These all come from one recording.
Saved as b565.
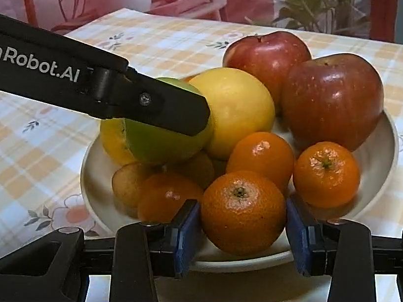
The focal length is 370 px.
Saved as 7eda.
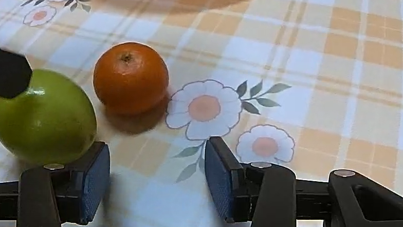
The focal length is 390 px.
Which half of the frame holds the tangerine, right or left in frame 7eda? left
